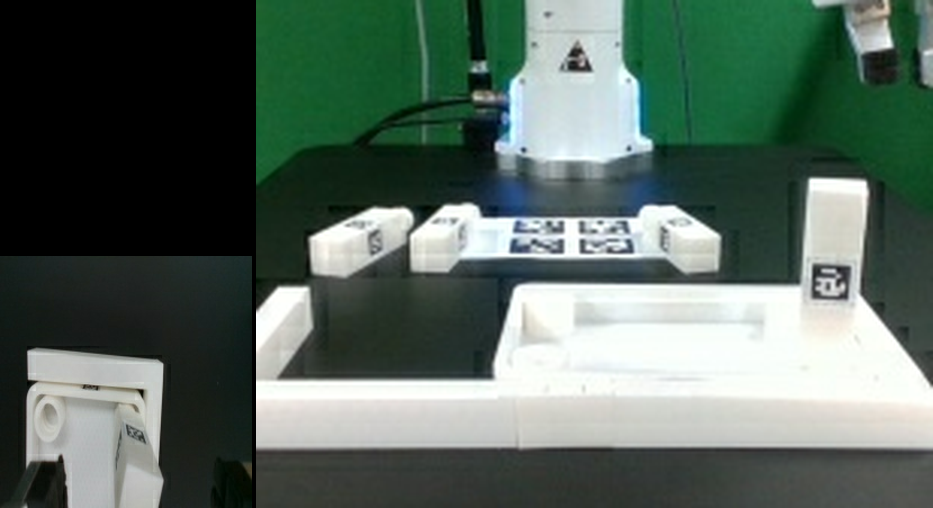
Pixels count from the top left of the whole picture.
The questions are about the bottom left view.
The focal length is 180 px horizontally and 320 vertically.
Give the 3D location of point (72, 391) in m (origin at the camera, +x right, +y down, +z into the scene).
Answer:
(-0.070, 0.008, 0.226)

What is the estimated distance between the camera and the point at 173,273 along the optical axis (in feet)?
0.831

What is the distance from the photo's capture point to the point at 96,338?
0.249m

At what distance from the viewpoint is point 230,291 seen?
26.5 centimetres

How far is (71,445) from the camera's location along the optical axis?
25.7 cm

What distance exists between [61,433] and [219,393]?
0.241 meters

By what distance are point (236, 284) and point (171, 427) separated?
0.505 ft

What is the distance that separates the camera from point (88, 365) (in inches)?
8.92

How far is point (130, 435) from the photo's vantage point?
179 millimetres

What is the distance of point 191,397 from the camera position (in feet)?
0.895

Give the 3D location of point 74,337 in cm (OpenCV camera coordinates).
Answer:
(-7.3, -3.3, 24.6)

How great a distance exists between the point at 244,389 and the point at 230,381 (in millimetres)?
27

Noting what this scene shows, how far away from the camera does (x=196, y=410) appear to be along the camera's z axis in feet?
0.904

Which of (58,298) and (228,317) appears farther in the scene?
(228,317)

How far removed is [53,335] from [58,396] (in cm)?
4.8
